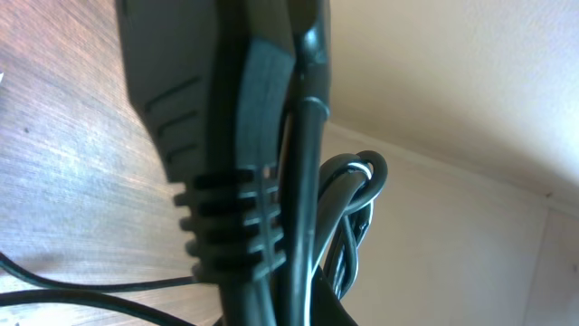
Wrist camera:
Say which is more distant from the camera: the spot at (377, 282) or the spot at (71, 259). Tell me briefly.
The spot at (377, 282) is further away.
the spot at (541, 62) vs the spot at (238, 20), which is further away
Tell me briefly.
Probably the spot at (541, 62).
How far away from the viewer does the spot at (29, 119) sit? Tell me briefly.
It's roughly 20.3cm from the lens.
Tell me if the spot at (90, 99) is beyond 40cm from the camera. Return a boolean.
False
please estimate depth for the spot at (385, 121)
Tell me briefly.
Roughly 77.8cm from the viewpoint.
